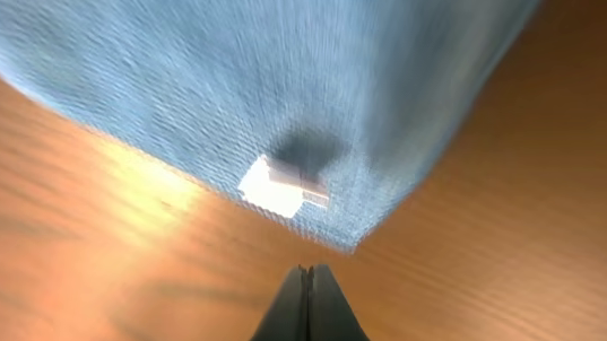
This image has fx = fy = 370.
closer to camera: pixel (409, 191) or pixel (490, 334)?
Answer:
That would be pixel (409, 191).
please estimate depth for pixel (51, 85)
Report lengths in centimeters.
Answer:
Close to 13.0 cm.
Where along the depth axis is pixel (471, 332), counting from the camera? Report lengths in centimeters.
Answer:
It's about 17.9 cm away.
